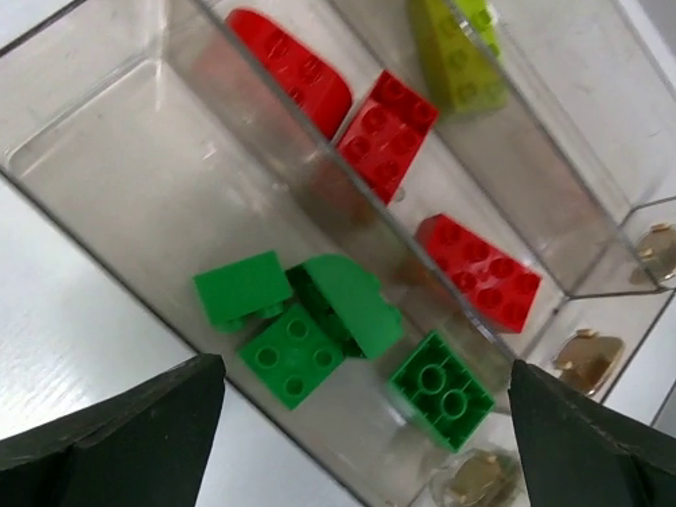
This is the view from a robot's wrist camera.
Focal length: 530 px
Q1. Is the tool tip left of the green brick at (240, 290)? Write 1 for yes and 0 for no.
A1. 0

Q2. Is the tool tip left of the yellow-green lego at (463, 84)? Write 1 for yes and 0 for no.
A2. 1

Q3. Is the tool tip left of the green lego at (443, 398)? Write 1 for yes and 0 for no.
A3. 1

Q4. Is the tool tip left of the red lego at (490, 279)? Write 1 for yes and 0 for no.
A4. 1

Q5. How far must I push the gripper forward so the fingertips line up with the green lego at (443, 398), in centimetres? Round it.
A5. 4 centimetres

Q6. What distance is the red lego at (490, 279) from the camera at, in centimetres? Round it.
A6. 25 centimetres

